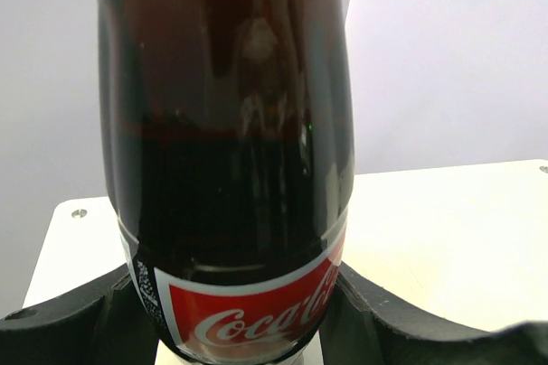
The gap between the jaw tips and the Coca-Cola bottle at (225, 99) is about 9.7 centimetres.
